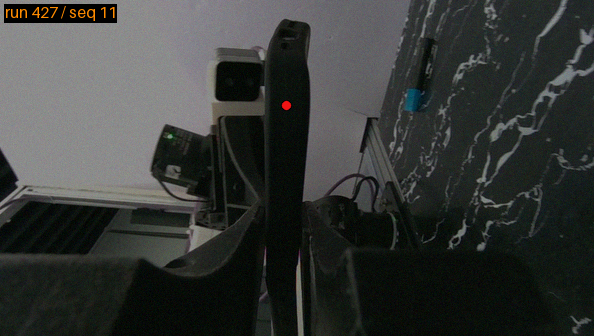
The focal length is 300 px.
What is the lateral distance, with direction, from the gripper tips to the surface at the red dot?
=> 0.4 cm to the right
